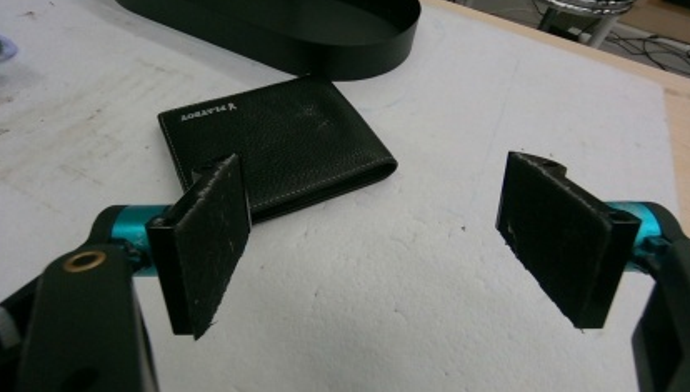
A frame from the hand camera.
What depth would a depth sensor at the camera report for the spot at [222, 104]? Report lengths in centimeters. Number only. 22.2
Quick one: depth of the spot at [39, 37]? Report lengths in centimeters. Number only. 26.9
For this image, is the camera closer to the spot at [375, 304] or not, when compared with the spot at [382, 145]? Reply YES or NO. YES
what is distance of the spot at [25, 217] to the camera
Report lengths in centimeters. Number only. 17.5
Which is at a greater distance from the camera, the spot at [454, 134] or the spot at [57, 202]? spot at [454, 134]
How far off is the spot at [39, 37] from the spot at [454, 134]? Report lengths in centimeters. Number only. 31.4
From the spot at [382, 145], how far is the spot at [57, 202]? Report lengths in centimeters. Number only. 17.2
